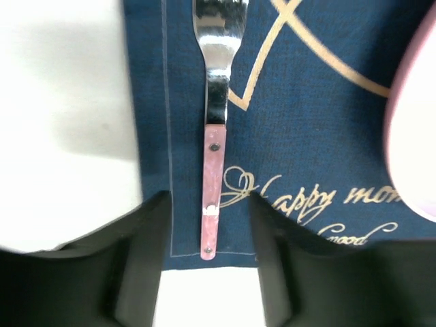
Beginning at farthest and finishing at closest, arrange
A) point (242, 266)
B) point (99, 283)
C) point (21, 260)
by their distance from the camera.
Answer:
point (242, 266) > point (99, 283) > point (21, 260)

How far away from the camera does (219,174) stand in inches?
6.38

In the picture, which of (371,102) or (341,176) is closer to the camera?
(371,102)

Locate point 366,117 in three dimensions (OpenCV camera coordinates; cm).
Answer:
(8.4, -2.9, 15.3)

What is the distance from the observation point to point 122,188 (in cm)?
17.1

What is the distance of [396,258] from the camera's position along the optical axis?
0.105 feet

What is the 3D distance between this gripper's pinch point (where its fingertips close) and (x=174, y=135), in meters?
0.039

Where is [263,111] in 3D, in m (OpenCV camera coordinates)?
(0.024, -0.030, 0.145)

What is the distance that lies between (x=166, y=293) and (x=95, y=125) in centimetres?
17.2

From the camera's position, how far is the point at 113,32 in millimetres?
120

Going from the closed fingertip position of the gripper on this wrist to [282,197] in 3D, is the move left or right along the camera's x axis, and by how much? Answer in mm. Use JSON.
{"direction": "right", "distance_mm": 48}

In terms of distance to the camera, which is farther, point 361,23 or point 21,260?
point 361,23

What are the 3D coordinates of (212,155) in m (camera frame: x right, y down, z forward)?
(-0.004, -0.007, 0.153)

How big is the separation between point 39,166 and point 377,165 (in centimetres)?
21.3

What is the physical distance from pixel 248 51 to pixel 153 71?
4.7 centimetres

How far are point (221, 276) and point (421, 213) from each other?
157 mm

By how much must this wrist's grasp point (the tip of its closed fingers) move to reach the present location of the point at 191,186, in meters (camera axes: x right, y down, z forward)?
(-0.012, -0.004, 0.022)

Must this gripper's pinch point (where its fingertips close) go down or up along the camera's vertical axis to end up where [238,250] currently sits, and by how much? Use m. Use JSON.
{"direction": "down", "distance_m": 0.050}

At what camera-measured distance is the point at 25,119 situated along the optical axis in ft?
0.461

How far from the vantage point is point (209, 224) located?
18.7 cm

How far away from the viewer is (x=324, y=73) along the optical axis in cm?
13.6

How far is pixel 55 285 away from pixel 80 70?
11.1cm

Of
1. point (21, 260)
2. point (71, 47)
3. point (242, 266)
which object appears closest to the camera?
point (21, 260)

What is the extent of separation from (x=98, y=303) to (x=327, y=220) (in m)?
0.177

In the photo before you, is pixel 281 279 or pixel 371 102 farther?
pixel 371 102

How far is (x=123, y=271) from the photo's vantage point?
0.075m

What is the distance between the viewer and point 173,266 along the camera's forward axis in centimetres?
21.9
